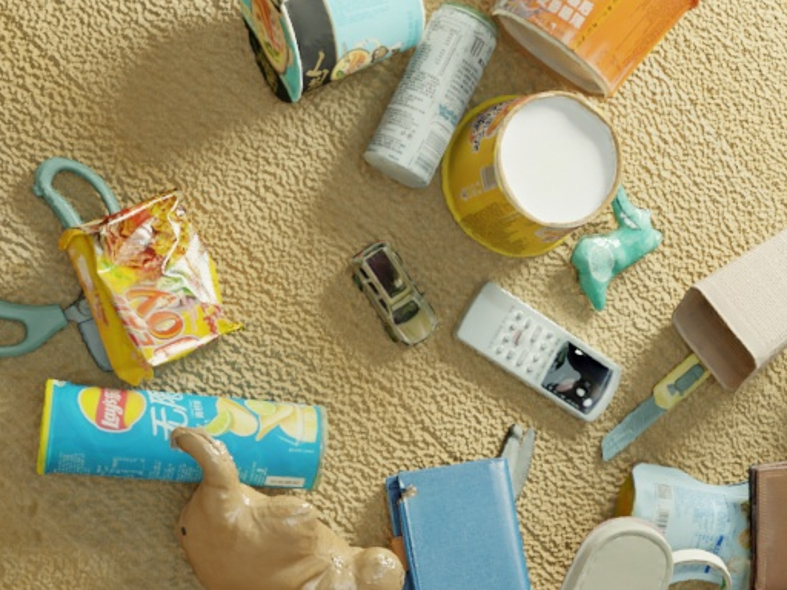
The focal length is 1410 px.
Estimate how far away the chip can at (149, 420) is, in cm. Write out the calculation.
Edges: (40, 425), (323, 451)
Real span across the view ≈ 21.9 cm
Apparent span = sqrt((323 - 40)^2 + (451 - 425)^2) = 284 px
Depth = focal length * real span / apparent span = 1410 * 21.9 / 284 = 108.7 cm
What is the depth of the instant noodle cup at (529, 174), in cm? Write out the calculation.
Edges: (440, 174), (618, 174)
Real span across the view ≈ 14.6 cm
Apparent span = 618 - 440 = 178 px
Depth = focal length * real span / apparent span = 1410 * 14.6 / 178 = 115.7 cm
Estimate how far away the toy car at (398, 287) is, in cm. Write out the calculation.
Edges: (362, 248), (423, 340)
Real span across the view ≈ 9.0 cm
Apparent span = sqrt((423 - 362)^2 + (340 - 248)^2) = 110 px
Depth = focal length * real span / apparent span = 1410 * 9.0 / 110 = 115.4 cm
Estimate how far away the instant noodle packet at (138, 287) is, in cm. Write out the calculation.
Edges: (118, 210), (182, 356)
Real span across the view ≈ 12.2 cm
Apparent span = sqrt((182 - 118)^2 + (356 - 210)^2) = 159 px
Depth = focal length * real span / apparent span = 1410 * 12.2 / 159 = 108.2 cm
